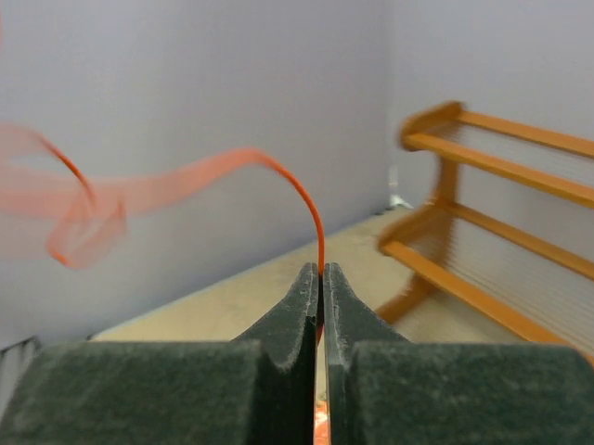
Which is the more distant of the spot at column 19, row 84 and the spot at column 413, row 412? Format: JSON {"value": "spot at column 19, row 84"}
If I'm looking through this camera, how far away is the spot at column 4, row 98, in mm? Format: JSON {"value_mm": 531}
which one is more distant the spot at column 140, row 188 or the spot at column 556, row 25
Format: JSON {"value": "spot at column 140, row 188"}
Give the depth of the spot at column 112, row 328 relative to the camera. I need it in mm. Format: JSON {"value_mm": 700}
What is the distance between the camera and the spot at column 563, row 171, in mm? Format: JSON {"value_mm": 390}
